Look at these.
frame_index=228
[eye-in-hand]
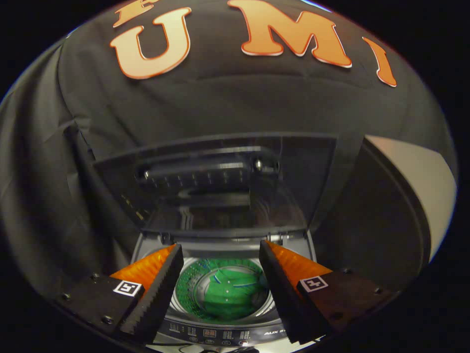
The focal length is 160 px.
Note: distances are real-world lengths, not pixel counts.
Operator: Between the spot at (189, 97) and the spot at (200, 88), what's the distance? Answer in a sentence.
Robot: It comes to 4.8 cm.
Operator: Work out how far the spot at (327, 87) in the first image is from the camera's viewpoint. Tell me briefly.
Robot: Estimated at 38.2 cm.
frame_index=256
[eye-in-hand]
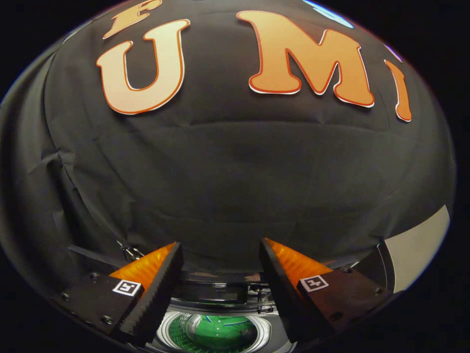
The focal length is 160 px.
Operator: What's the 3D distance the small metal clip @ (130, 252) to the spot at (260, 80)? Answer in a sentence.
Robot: My estimate is 104.4 cm.
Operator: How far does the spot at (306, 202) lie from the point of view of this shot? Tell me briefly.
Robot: Depth: 48.6 cm.
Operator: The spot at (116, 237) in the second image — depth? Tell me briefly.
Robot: Depth: 56.6 cm.
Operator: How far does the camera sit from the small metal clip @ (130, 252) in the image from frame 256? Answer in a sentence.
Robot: It's roughly 65.8 cm from the lens.
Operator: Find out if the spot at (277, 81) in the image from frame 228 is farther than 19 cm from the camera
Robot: yep
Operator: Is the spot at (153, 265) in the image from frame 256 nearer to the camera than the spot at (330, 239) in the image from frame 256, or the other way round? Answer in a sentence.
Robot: The closer one is the spot at (153, 265) in the image from frame 256.
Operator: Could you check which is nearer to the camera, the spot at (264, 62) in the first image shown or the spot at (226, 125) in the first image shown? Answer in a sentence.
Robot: The spot at (264, 62) in the first image shown sits closer.
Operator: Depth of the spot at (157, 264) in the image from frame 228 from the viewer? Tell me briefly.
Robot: 9.7 cm, roughly.
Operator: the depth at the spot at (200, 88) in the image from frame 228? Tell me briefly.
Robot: 42.7 cm or so.
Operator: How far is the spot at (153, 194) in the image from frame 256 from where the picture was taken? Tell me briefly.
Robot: Somewhere near 50.4 cm.
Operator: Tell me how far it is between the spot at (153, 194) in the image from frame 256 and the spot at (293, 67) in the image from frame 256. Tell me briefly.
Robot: approx 61.0 cm
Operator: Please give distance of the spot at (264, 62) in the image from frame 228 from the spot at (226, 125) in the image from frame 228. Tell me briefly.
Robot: Roughly 28.5 cm.
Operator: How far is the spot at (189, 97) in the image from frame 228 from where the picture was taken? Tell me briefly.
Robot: Depth: 44.7 cm.
